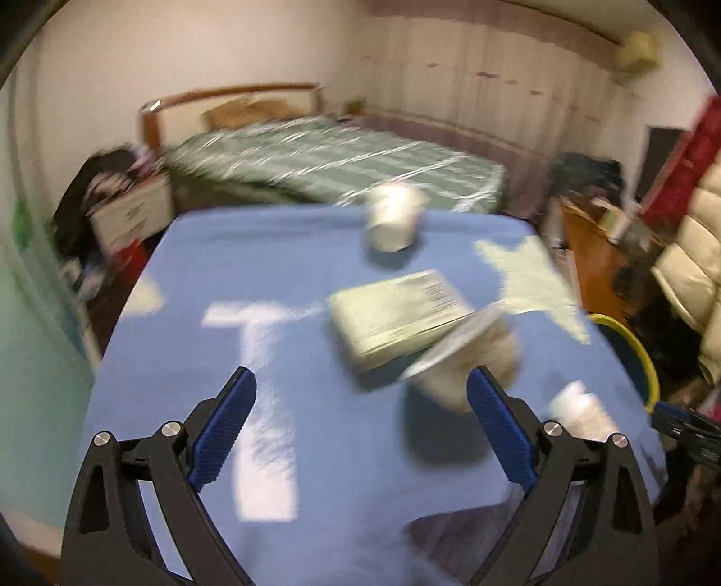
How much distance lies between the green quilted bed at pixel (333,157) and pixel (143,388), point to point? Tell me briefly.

Straight line: 146.8 cm.

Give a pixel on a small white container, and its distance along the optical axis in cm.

(581,415), 15.9 cm

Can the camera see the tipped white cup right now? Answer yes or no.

Yes

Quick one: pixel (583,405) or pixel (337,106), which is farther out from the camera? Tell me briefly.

I'd go with pixel (337,106).

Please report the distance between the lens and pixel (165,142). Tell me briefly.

147.5 cm.

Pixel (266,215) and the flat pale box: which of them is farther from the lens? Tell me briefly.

Pixel (266,215) is the more distant one.

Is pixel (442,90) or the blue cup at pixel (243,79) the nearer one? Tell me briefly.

I can't see the blue cup here.

